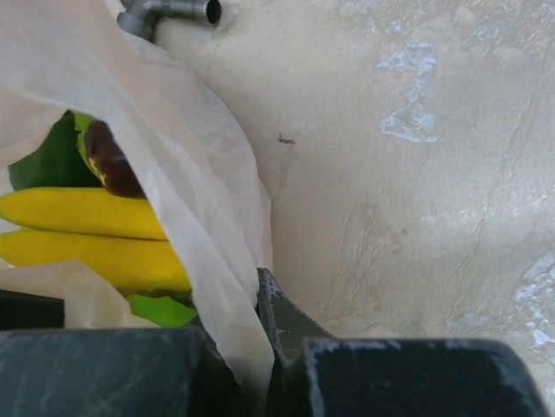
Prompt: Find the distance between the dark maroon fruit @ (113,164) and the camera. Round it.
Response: Approximately 7 inches.

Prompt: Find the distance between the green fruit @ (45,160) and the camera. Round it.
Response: Approximately 8 inches.

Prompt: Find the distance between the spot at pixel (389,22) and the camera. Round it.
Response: Approximately 9 inches.

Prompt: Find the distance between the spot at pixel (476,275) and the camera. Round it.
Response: Approximately 8 inches.

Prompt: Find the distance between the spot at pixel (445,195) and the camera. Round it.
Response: Approximately 8 inches.

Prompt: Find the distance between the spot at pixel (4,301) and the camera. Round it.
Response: Approximately 7 inches.

